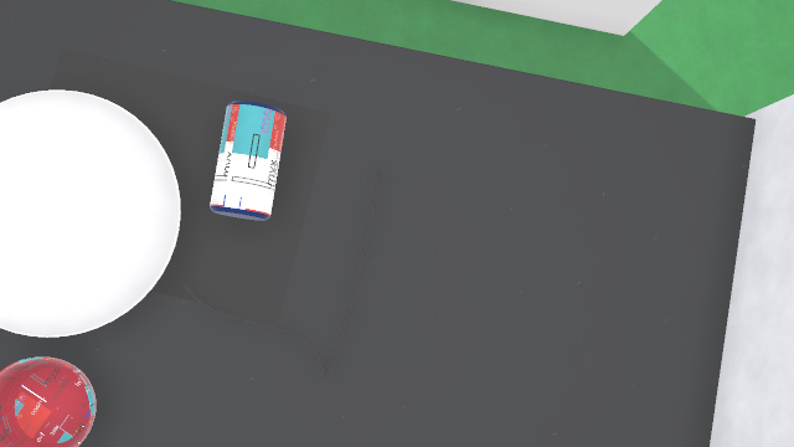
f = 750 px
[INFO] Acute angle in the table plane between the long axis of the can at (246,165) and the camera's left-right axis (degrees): 82
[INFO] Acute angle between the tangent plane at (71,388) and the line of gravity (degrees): 90
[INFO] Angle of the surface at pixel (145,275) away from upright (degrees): 59
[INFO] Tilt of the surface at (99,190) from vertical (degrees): 90
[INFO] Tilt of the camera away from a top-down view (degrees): 6
